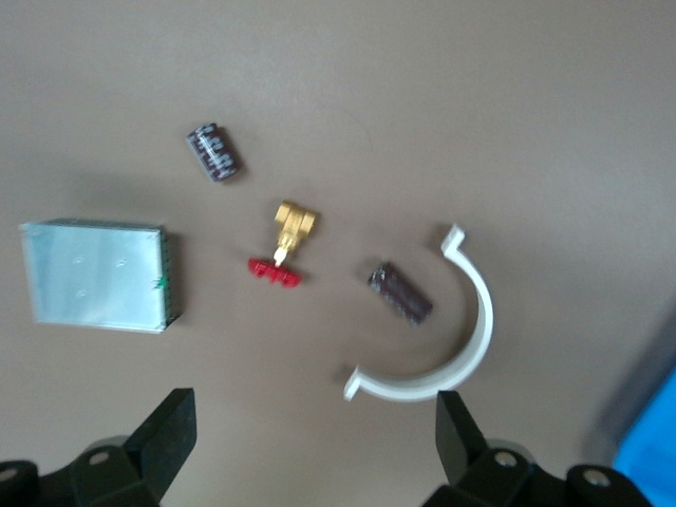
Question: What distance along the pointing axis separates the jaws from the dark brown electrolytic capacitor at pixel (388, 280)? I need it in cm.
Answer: 22.8 cm

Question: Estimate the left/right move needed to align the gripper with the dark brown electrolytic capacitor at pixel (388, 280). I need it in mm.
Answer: right 54 mm

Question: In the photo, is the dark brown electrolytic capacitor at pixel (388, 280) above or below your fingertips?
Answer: above

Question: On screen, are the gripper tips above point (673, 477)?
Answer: yes

